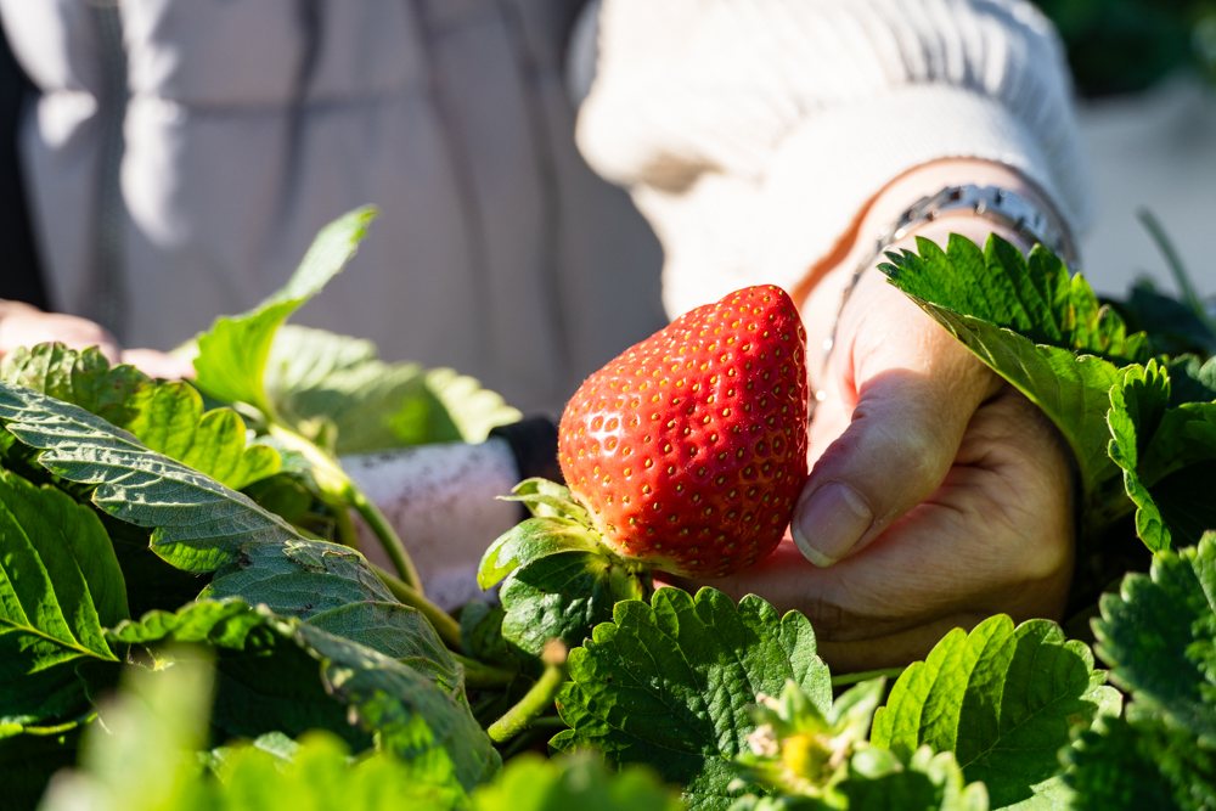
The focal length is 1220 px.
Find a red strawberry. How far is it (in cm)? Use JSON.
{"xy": [694, 438], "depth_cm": 22.6}
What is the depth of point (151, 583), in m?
0.206
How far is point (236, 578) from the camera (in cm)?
19.0
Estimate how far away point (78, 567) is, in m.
0.185
